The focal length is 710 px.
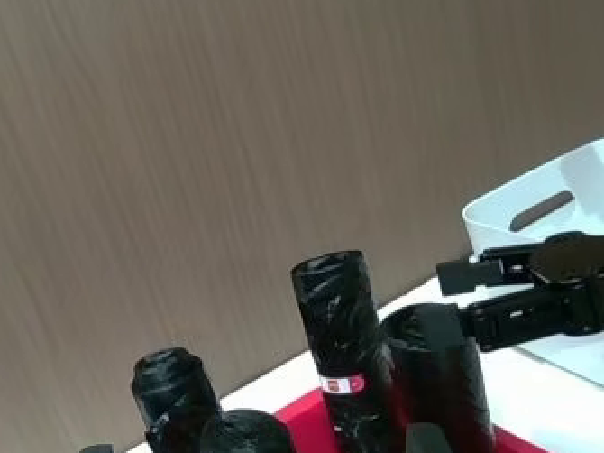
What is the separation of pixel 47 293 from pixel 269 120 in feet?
0.76

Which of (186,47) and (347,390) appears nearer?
(347,390)

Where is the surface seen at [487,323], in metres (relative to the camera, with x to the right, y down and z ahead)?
(0.078, 0.042, 0.312)

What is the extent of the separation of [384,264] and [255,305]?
0.473 feet

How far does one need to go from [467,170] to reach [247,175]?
0.25 m

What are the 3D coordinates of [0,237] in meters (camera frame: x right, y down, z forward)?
(-0.221, 0.008, 0.502)

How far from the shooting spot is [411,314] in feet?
1.17

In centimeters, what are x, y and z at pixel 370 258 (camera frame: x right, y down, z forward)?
(6.4, 3.1, 68.7)

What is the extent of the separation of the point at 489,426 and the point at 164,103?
34.0 centimetres

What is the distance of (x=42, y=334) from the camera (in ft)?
1.73

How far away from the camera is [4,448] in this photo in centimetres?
52.3

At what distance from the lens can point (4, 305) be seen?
51.0 cm

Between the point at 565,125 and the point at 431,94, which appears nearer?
the point at 431,94

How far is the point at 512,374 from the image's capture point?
56.7 cm

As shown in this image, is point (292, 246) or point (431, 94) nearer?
point (292, 246)

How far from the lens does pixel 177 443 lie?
0.36m

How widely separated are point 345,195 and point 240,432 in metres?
0.39

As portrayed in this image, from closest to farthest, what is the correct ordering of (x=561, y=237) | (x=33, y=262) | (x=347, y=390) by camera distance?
(x=561, y=237)
(x=347, y=390)
(x=33, y=262)

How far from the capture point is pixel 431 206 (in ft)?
2.35

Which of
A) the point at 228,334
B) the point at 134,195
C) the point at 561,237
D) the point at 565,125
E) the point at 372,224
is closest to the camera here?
the point at 561,237

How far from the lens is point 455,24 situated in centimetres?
69.2

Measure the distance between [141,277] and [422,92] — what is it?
31.8 cm

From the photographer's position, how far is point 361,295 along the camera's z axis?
43.2cm
